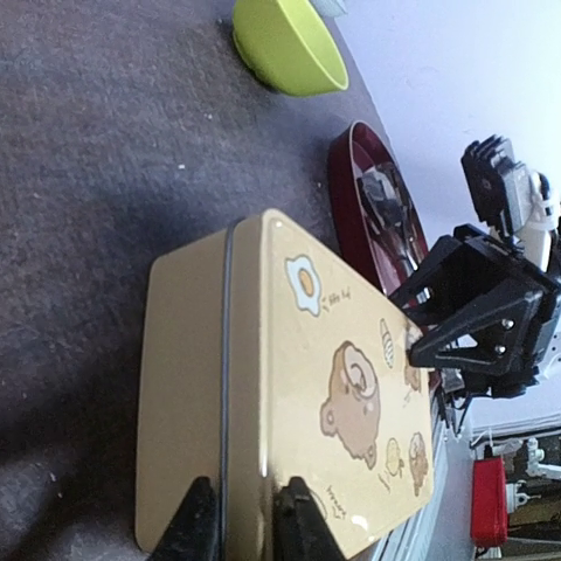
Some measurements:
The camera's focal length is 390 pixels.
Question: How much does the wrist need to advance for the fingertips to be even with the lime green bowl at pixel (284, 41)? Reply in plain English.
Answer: 19.8 centimetres.

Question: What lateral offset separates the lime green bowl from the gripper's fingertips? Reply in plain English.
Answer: Estimate: 2.4 centimetres right.

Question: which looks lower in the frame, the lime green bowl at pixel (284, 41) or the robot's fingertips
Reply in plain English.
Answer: In the frame, the robot's fingertips appear lower than the lime green bowl at pixel (284, 41).

